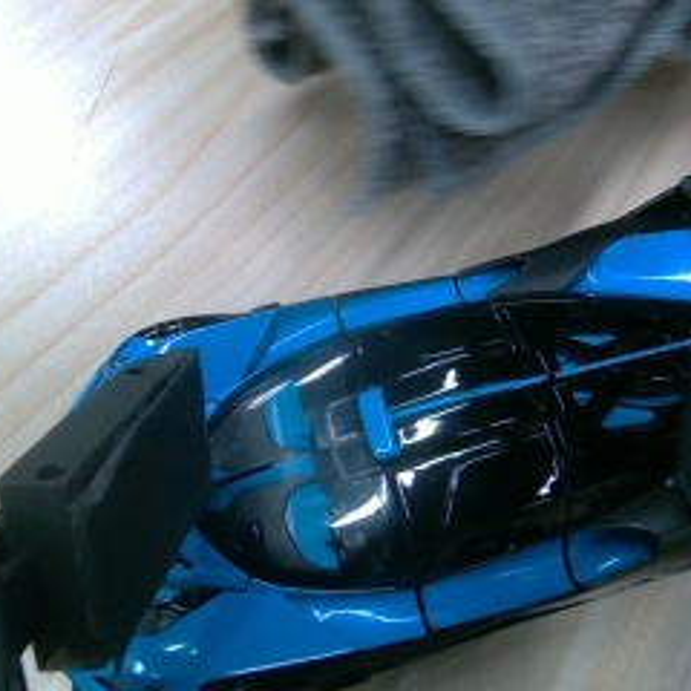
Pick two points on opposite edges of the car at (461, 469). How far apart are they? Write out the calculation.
Real span ≈ 6.3 cm
Edge pixels: (410, 282), (504, 623)
Span in the image = √((504 - 410)² + (623 - 282)²) = 354 px
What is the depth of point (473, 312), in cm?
11.0
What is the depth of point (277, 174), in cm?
16.6
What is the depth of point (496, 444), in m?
0.10
